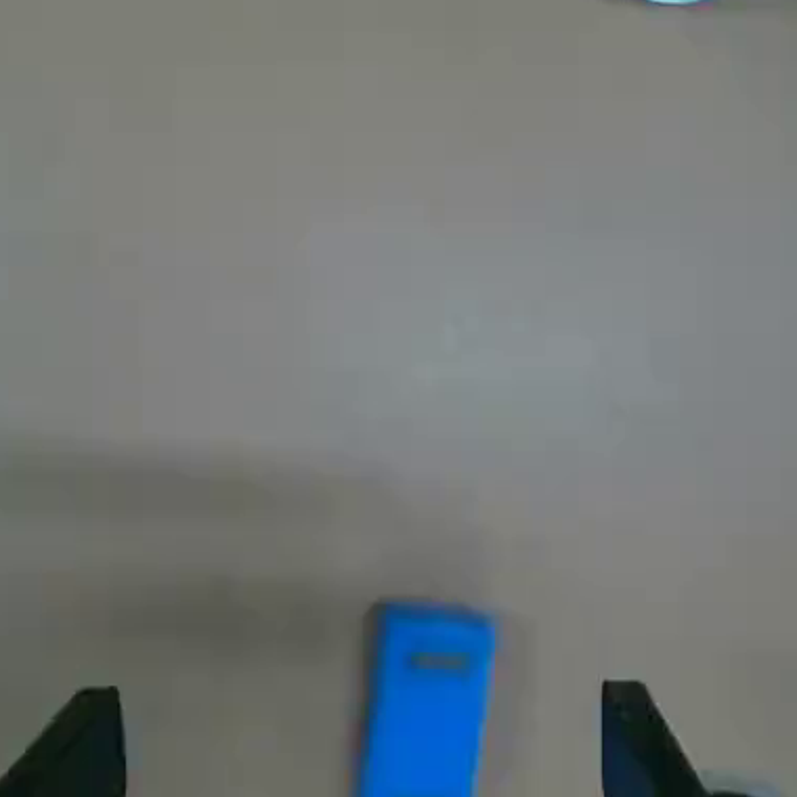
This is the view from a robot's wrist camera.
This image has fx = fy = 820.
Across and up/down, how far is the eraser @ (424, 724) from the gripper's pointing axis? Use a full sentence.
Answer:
It's 1.3 cm to the right and 12.0 cm down in the gripper's frame.
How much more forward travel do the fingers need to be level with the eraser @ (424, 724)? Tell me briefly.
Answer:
About 20.9 cm, forward only.
